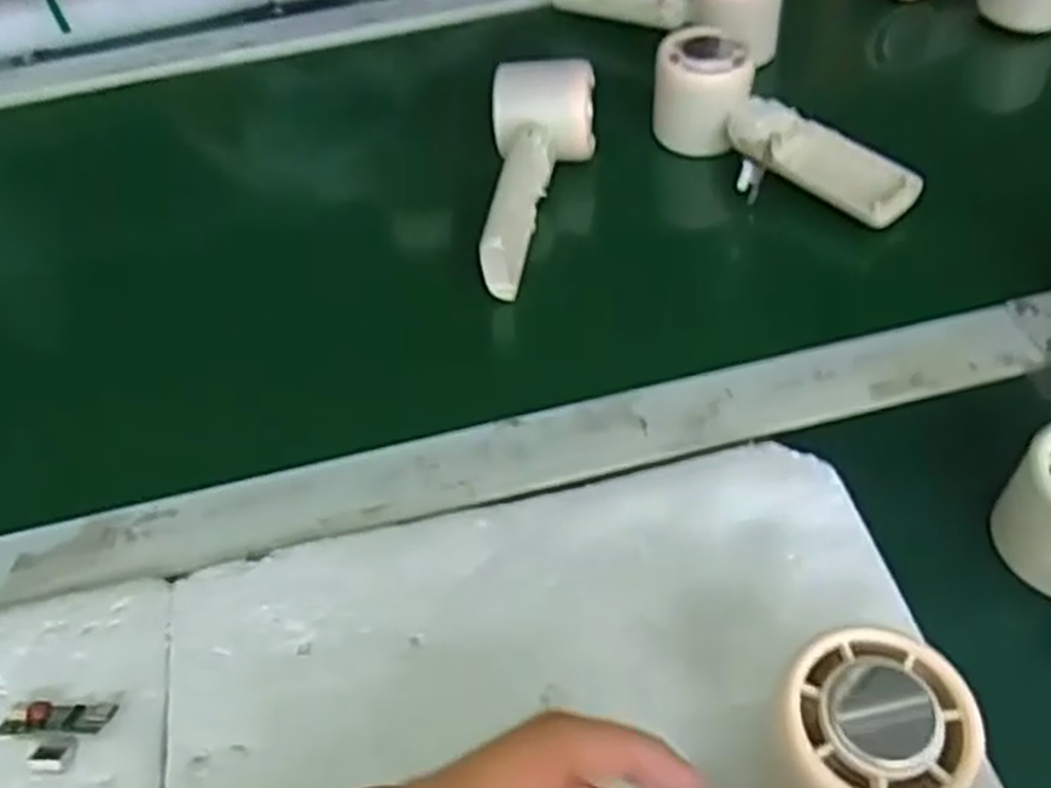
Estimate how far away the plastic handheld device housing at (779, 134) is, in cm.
50.3
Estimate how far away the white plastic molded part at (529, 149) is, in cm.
50.6
